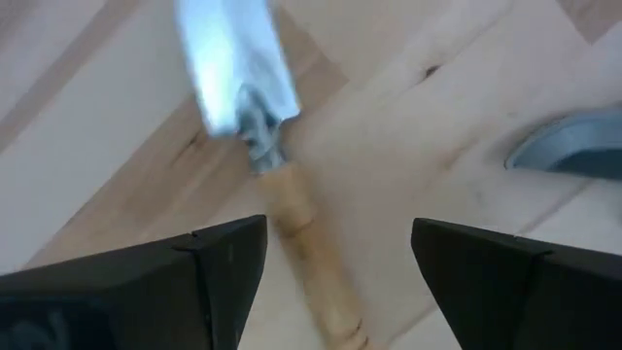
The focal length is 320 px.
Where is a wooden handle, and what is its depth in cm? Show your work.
Pixel: (309, 248)
Opposite edges: (295, 270), (337, 252)
Span in pixels = sqrt((337 - 295)^2 + (270 - 252)^2) = 46 px
Physical span ≈ 1.7 cm
Depth = focal length * physical span / span in pixels = 320 * 1.7 / 46 = 11.8 cm
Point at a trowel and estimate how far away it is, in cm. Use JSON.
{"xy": [247, 100], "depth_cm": 10.5}
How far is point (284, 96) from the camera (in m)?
0.11
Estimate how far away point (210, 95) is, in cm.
10.3
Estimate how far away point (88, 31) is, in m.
0.11
